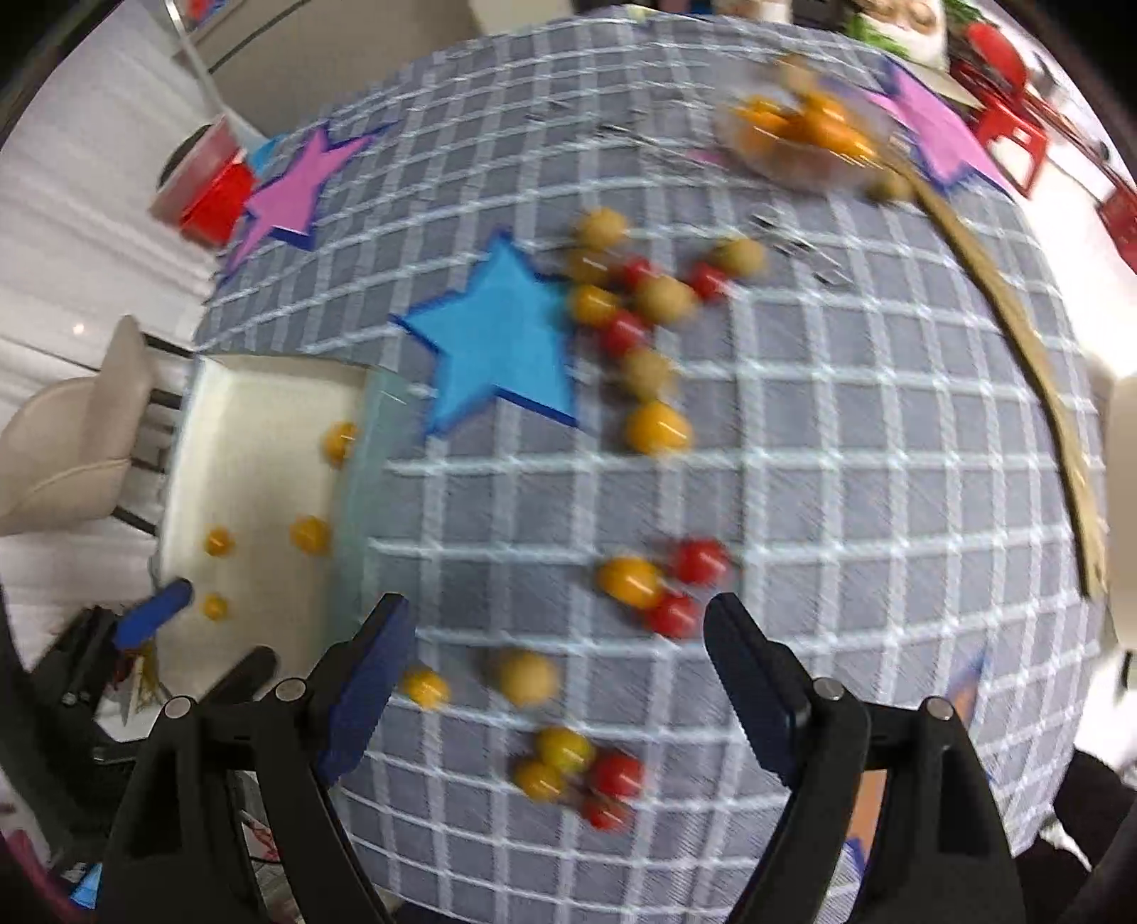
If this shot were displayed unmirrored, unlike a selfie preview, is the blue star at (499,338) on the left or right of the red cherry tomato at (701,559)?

Left.

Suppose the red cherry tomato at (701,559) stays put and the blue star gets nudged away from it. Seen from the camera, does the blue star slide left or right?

Left.

